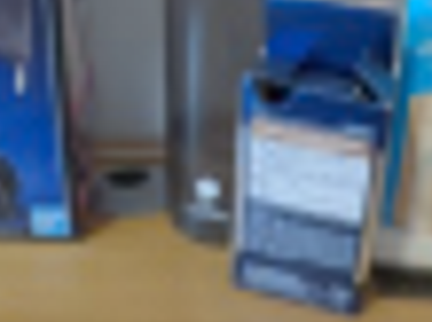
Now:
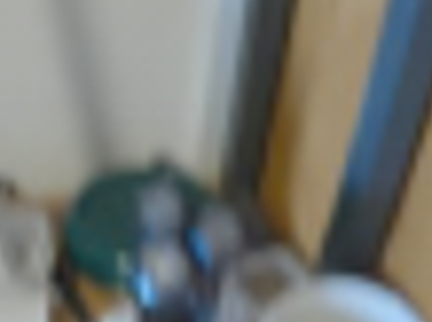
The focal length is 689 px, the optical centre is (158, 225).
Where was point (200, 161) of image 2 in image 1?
out of view
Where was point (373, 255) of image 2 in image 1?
out of view
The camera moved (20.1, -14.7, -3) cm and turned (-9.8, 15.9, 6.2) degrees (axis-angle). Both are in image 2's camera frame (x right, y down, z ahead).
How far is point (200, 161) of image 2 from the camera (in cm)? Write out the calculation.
In image 1: out of view, so can't triangulate
Depth ~ 60.3 cm
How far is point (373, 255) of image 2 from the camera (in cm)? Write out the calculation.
In image 1: out of view, so can't triangulate
Depth ~ 39.4 cm
